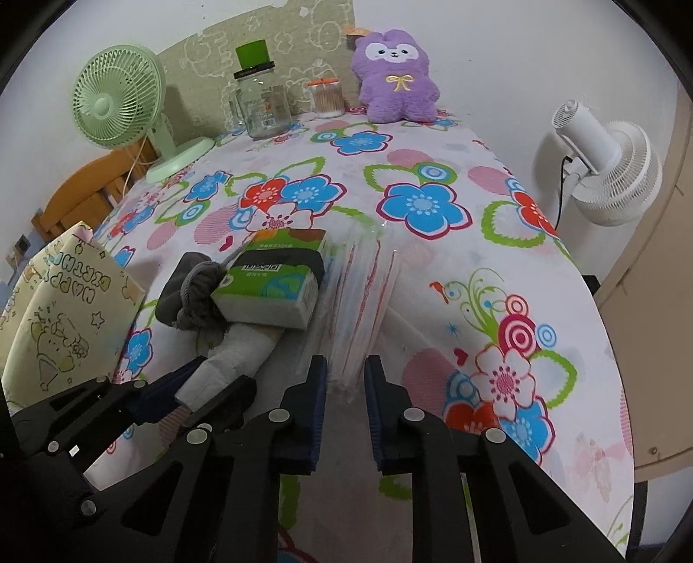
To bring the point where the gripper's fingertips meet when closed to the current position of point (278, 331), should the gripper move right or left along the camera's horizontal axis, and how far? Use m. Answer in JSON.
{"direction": "left", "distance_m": 0.039}

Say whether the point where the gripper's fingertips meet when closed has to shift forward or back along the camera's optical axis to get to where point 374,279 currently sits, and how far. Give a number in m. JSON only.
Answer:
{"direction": "forward", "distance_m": 0.024}

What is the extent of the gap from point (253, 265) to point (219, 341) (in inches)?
2.27

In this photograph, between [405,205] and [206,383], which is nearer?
[206,383]

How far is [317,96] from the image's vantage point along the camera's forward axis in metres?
0.385

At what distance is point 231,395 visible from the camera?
0.111m

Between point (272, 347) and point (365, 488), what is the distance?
0.092 metres

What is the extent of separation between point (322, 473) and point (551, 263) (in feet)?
0.687

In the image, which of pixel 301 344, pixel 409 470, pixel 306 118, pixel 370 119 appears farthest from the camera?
pixel 306 118

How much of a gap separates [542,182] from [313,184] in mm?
682

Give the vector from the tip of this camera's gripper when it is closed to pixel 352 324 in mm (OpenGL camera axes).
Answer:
(3, 22, -14)

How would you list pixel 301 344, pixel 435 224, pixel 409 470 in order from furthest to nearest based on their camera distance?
1. pixel 435 224
2. pixel 301 344
3. pixel 409 470

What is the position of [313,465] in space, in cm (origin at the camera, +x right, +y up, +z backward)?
(-0.9, -4.8, -6.4)

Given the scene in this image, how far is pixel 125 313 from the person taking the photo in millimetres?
172

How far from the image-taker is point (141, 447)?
11.8 cm

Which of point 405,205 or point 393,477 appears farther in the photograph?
point 405,205

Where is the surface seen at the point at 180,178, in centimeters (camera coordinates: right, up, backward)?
(-28.7, 20.7, -36.9)

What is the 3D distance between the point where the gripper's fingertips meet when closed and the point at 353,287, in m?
0.047

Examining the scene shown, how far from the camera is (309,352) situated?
0.146m

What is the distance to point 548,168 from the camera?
0.504 m

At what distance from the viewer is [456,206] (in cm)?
20.9

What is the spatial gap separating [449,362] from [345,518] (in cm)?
9.7

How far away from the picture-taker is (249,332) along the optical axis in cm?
14.3

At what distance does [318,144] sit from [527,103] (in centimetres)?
51.7

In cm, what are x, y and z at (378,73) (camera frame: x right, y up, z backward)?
(5.5, 36.1, -31.6)

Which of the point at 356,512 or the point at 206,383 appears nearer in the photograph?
the point at 356,512

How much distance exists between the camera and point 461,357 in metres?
0.133
